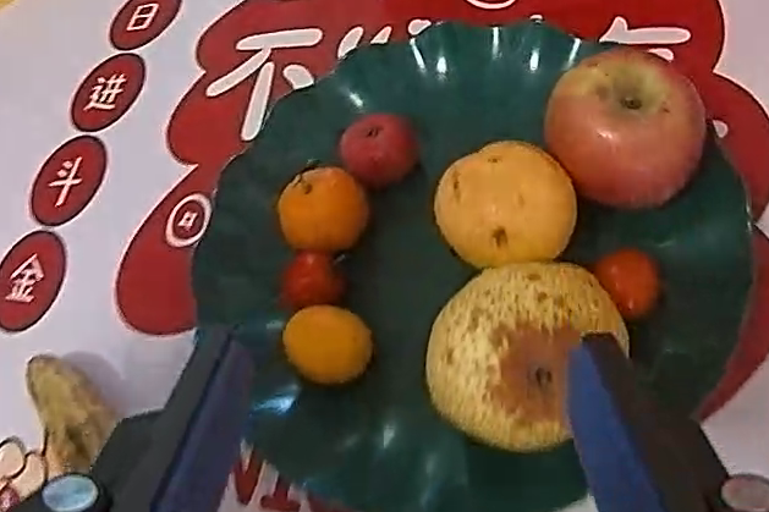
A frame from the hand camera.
Should a gripper that must stay clear of the small red apple at x=624, y=115 avoid moving right from the large yellow fruit at x=501, y=203, as seen by the camera?
Answer:
Yes
With x set to the small red apple at x=624, y=115's center column, would img[:, :x] contain the large yellow fruit at x=501, y=203's center?
Answer:
Yes
Were the photo printed and hung upside down on a wall, which of the large yellow fruit at x=501, y=203 or the small red apple at x=624, y=115 would be seen nearer the ceiling?
Answer:
The large yellow fruit
In image coordinates where y increases downward, which object has the smaller y value: the large yellow fruit at x=501, y=203 or the small red apple at x=624, y=115?
Answer:
The small red apple
